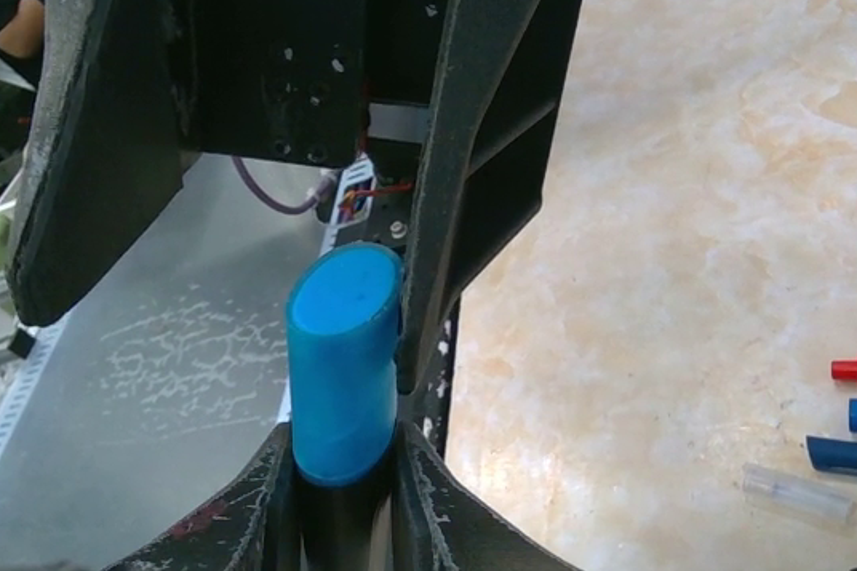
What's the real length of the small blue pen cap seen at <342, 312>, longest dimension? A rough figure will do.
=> ~4 cm.
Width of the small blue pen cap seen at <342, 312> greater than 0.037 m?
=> Nope.
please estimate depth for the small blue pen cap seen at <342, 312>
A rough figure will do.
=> ~10 cm.
